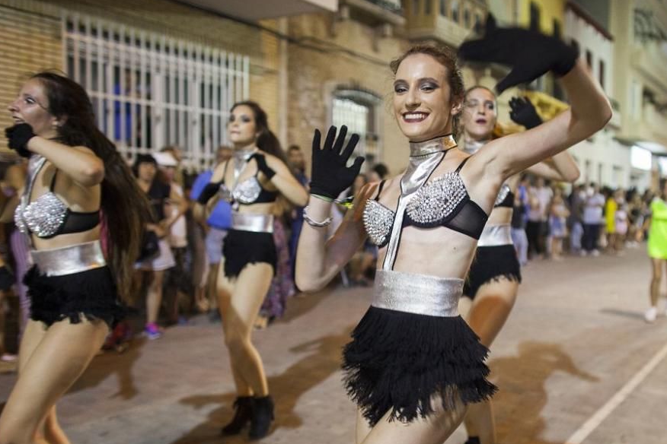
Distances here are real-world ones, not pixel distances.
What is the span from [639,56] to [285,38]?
27020mm

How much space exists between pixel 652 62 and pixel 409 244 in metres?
38.3

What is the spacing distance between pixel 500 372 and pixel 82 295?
3.90 m

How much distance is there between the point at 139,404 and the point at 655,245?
687 centimetres

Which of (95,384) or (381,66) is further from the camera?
(381,66)

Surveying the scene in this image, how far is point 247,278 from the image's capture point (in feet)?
13.3

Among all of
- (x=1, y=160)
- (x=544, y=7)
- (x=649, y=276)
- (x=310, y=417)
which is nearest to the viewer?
(x=310, y=417)

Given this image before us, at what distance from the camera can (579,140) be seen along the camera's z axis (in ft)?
6.23

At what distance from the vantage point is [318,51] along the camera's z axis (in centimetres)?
1297

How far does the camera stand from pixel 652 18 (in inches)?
1403

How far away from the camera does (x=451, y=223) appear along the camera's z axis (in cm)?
205

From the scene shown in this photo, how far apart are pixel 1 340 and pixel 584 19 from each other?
2862 centimetres

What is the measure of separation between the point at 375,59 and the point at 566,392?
10976mm

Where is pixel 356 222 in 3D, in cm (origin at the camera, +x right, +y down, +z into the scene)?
(9, 0, 243)

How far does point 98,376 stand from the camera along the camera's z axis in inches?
213

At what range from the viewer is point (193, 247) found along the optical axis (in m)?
8.22

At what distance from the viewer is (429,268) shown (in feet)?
6.78

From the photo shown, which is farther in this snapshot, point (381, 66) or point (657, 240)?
point (381, 66)

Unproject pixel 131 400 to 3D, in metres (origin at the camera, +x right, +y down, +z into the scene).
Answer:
(-1.54, 1.36, 4.79)

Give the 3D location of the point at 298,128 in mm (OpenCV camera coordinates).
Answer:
(-695, -1844, 12512)

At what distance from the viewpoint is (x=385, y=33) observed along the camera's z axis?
1464cm

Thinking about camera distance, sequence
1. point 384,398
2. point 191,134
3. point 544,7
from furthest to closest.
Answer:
1. point 544,7
2. point 191,134
3. point 384,398

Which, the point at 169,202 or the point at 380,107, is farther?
the point at 380,107
